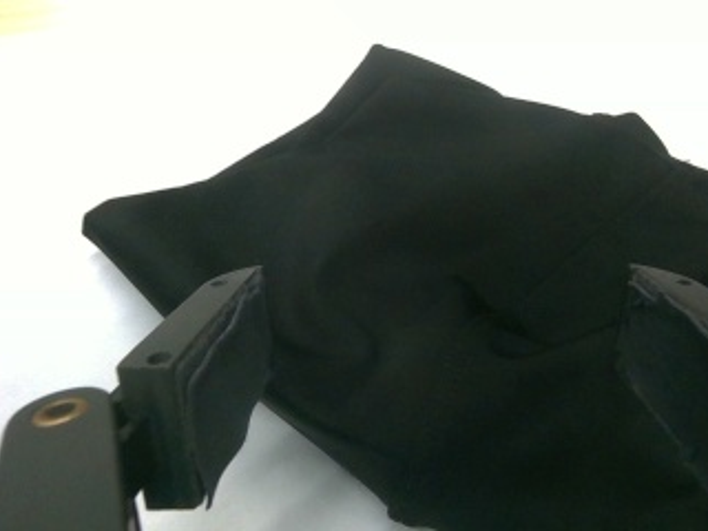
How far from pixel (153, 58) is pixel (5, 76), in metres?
approximately 0.056 meters
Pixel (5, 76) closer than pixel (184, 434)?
nope
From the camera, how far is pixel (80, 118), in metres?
approximately 0.199 meters
